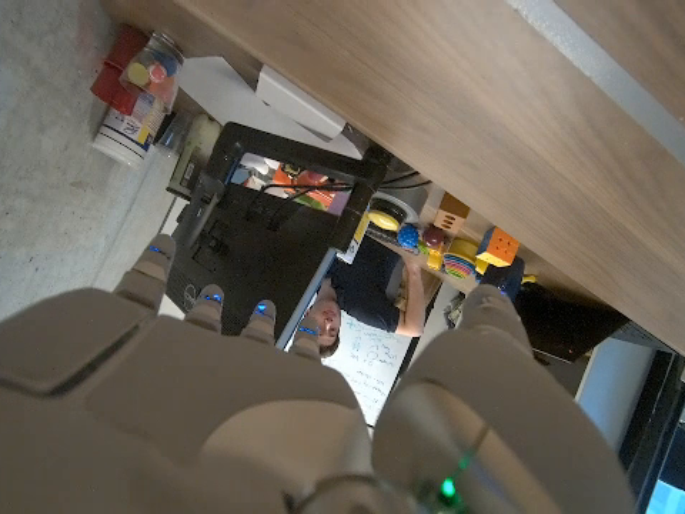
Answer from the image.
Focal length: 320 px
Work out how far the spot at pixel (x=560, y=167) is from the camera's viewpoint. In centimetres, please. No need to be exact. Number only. 35
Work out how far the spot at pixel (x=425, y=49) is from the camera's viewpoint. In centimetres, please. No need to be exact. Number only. 28
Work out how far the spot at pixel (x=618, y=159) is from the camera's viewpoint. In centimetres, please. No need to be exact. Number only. 31
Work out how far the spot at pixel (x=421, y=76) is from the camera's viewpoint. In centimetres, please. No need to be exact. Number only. 31
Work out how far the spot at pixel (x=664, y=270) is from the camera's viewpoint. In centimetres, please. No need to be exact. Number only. 45
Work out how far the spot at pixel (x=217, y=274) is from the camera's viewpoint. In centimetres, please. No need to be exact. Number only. 75
